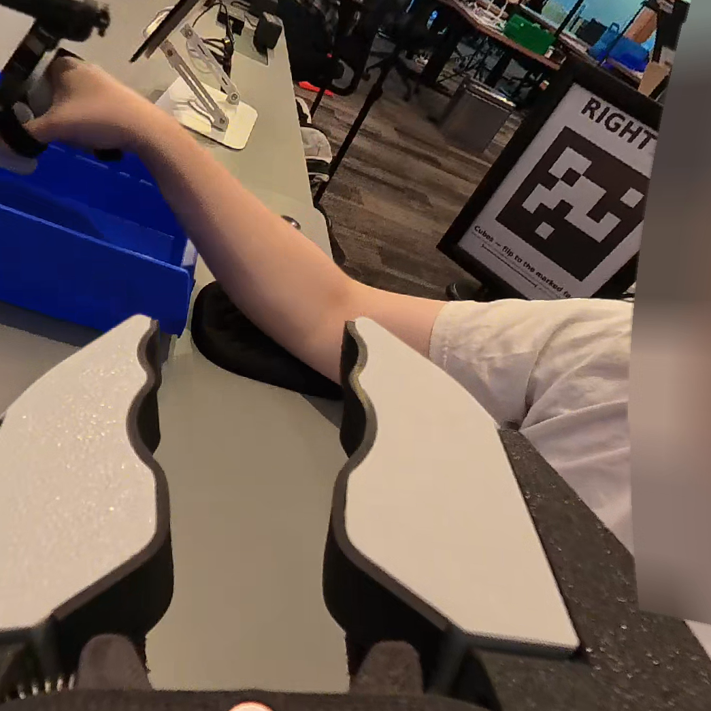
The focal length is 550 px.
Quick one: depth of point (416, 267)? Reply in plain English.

Measured from the camera, point (416, 267) is 2.565 m away.

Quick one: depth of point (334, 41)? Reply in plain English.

Measured from the camera, point (334, 41) is 2.140 m away.

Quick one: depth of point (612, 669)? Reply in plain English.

Measured from the camera, point (612, 669) is 0.066 m away.

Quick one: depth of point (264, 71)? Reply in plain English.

Measured from the camera, point (264, 71) is 1.291 m away.

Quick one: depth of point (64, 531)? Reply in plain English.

Measured from the camera, point (64, 531) is 0.067 m away.

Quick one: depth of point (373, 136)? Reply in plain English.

Measured from the camera, point (373, 136) is 3.630 m away.

